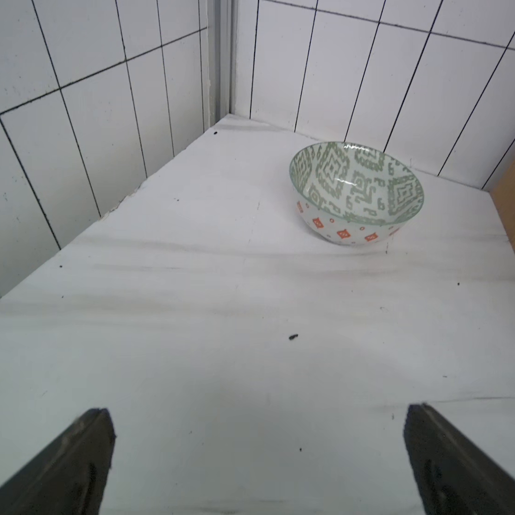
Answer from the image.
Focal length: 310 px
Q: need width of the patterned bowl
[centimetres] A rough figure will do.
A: The width of the patterned bowl is 11 cm.
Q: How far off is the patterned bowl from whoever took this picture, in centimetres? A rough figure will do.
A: The distance from the camera to the patterned bowl is 32 cm.
